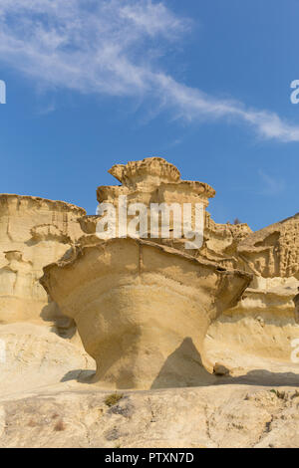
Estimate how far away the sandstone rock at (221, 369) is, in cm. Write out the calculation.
Opposite edges: (212, 370), (230, 370)
Actual size ≈ 31.4 cm
Size in pixels = 230 - 212 = 18 px
Focal length ≈ 490 px
Depth = focal length · actual size / size in pixels = 490 · 31.4 / 18 = 854.8 cm
